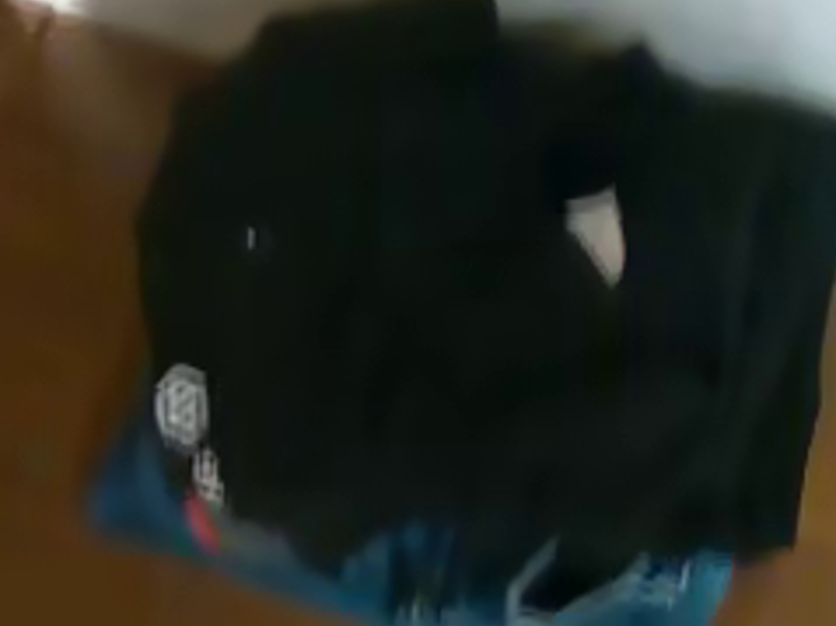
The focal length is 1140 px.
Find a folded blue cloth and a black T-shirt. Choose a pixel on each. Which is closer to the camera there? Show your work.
Folded blue cloth: at (575, 613), depth ≈ 46.1 cm
Black T-shirt: at (484, 299), depth ≈ 40.8 cm
Depths: 40.8 < 46.1
Closer to the camera: black T-shirt
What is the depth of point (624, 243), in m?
0.411
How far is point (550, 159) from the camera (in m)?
0.416
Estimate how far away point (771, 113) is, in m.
0.484
